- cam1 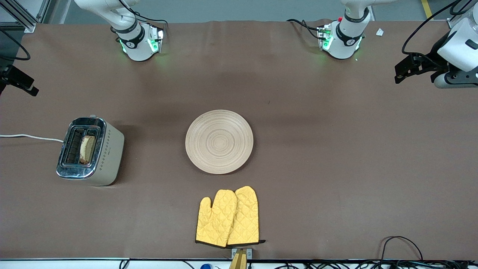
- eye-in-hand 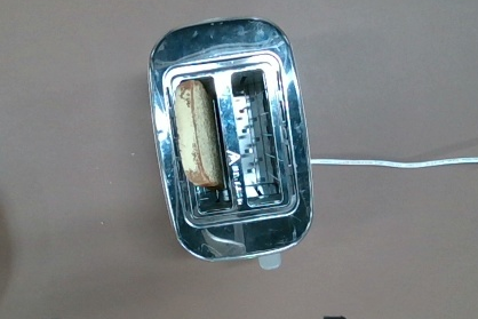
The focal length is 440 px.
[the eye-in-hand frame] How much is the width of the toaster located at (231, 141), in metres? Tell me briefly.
About 0.154 meters.

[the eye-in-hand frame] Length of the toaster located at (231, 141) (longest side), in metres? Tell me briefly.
around 0.242 meters

